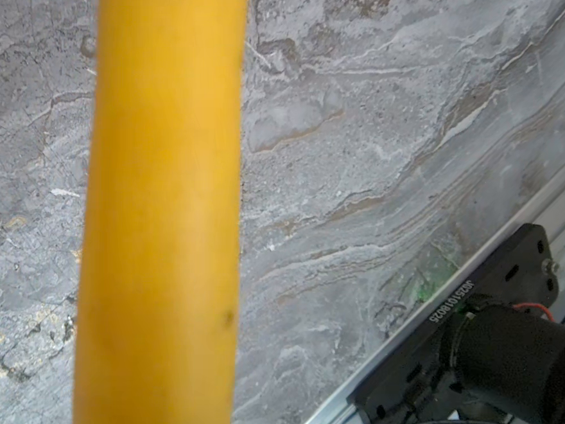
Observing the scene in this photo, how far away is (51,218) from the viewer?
0.586 feet

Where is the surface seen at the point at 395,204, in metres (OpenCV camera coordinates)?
(0.067, -0.005, 0.318)

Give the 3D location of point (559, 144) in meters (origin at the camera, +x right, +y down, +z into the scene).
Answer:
(0.200, -0.050, 0.418)

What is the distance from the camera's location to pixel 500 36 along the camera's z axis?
0.354m

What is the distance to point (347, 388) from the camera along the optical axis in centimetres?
31.8

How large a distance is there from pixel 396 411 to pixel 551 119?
0.780 ft

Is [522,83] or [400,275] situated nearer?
[400,275]

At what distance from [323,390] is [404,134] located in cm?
16.2

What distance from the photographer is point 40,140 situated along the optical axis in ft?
0.560

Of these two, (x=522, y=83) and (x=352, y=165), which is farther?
(x=522, y=83)

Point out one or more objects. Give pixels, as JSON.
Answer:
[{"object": "yellow shovel", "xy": [162, 120]}]

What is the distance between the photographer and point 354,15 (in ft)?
0.894

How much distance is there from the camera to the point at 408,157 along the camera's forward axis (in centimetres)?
31.8

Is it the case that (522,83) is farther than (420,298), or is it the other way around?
(522,83)

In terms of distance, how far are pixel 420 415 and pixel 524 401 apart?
5.8 centimetres

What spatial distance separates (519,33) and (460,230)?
0.443 ft

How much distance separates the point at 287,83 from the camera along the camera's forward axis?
9.87 inches

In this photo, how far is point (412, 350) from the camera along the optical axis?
1.101ft
